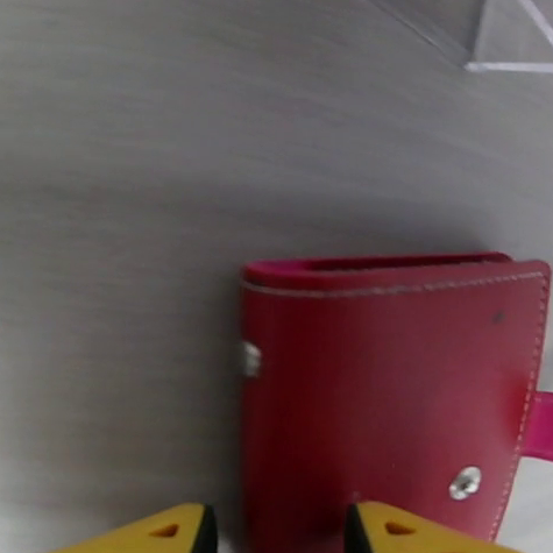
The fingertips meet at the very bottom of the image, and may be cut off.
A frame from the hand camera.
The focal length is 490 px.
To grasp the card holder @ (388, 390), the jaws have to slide right.
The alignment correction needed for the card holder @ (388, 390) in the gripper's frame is 0.016 m to the right and 0.027 m up.
